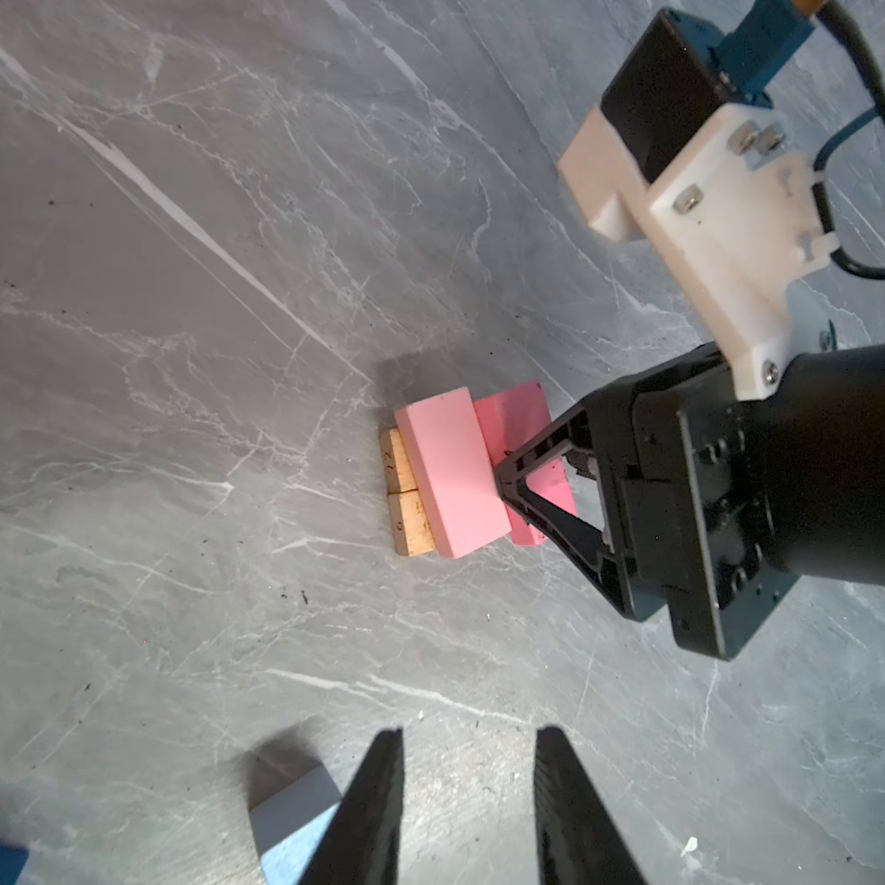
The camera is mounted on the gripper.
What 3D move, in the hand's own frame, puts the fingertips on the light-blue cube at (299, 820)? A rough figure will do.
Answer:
6 cm to the left / 9 cm down / 5 cm forward.
